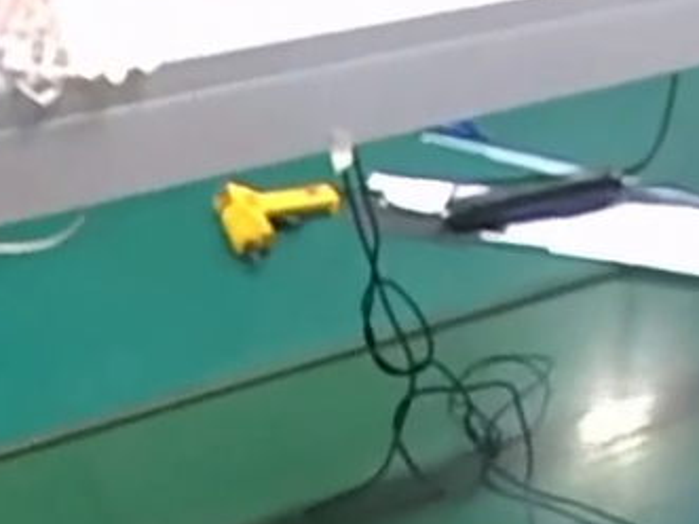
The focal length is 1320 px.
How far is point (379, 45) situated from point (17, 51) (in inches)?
6.18

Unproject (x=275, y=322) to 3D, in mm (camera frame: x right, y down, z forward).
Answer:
(-88, 73, 1588)

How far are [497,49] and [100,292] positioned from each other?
1.042m

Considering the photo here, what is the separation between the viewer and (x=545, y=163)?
1.478 metres

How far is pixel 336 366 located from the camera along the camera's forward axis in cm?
114.8

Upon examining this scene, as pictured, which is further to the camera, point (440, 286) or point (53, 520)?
point (440, 286)

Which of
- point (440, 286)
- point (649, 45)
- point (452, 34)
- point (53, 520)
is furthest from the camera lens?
point (440, 286)

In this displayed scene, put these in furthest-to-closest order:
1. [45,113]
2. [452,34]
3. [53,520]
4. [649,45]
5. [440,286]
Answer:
[440,286], [53,520], [649,45], [452,34], [45,113]

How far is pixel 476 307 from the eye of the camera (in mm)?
1275

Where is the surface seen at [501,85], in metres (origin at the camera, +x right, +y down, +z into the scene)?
(0.072, -0.083, 0.632)

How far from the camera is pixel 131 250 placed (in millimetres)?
1501

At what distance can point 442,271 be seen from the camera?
1303 millimetres

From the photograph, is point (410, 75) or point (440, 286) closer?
point (410, 75)

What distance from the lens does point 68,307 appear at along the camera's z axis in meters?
1.594

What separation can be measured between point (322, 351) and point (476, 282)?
201mm

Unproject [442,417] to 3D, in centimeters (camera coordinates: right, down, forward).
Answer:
(7.7, 12.9, 109.5)

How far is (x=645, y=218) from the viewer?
54.17 inches

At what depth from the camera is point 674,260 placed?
132.9cm

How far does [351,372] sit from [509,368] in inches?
6.24

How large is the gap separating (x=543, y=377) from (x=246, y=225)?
1.243 ft

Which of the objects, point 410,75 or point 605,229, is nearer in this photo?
point 410,75

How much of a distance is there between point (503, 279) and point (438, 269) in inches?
2.67

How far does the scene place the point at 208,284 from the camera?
1.546m
